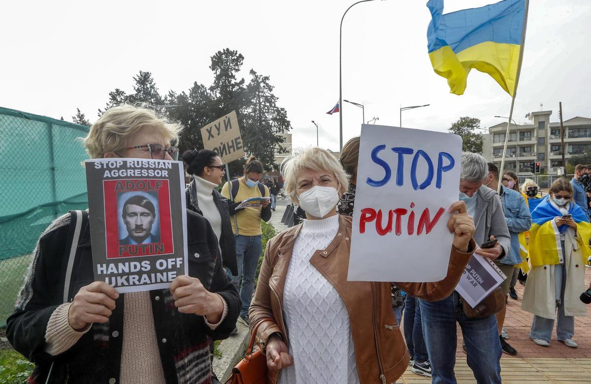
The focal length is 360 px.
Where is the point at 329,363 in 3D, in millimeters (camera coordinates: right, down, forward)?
(156, 784, 1656)

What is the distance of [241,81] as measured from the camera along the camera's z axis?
4697cm

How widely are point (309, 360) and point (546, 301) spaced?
3.97 metres

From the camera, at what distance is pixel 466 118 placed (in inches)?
2061

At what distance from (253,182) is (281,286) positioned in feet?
12.0

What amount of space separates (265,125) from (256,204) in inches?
1739

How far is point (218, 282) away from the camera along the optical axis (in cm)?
158

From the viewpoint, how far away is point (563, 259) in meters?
4.48

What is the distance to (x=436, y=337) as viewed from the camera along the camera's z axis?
8.38 feet

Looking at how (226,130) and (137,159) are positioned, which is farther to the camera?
(226,130)

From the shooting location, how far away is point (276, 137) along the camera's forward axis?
49.2 metres

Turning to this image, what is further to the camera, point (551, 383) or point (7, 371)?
point (551, 383)

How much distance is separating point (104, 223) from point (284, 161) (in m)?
1.35

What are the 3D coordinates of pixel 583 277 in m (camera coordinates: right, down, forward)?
(3.51, 1.04, 4.41)

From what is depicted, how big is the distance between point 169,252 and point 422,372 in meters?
3.39

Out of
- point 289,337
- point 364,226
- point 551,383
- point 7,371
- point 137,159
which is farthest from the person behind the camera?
point 551,383

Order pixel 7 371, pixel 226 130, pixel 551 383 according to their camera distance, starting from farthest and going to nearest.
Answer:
1. pixel 226 130
2. pixel 551 383
3. pixel 7 371

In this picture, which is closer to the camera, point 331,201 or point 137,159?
point 137,159

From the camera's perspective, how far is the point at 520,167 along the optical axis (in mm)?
78812

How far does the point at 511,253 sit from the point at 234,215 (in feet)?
11.2

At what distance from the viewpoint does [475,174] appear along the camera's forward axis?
2.71 m

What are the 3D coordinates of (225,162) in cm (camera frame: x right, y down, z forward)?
(-110, -46, 571)

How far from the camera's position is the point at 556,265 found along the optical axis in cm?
450
